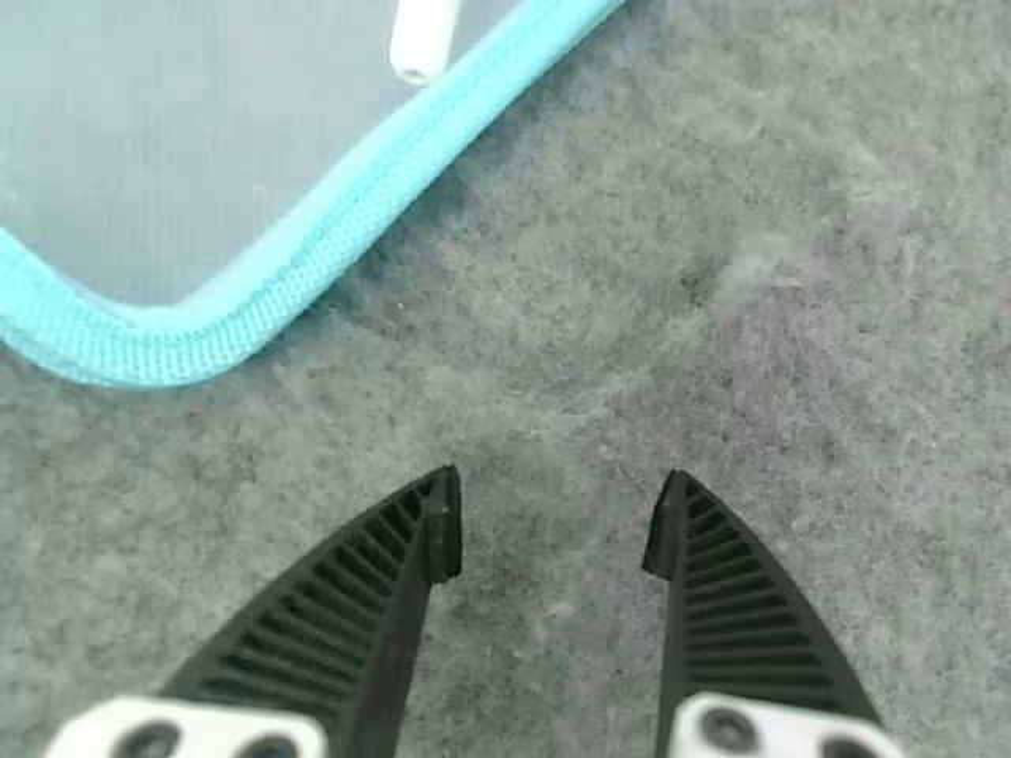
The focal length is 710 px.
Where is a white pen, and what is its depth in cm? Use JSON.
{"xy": [427, 22], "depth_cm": 15.2}
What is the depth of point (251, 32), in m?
0.144
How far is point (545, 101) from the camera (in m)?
0.156
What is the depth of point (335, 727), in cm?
7.8
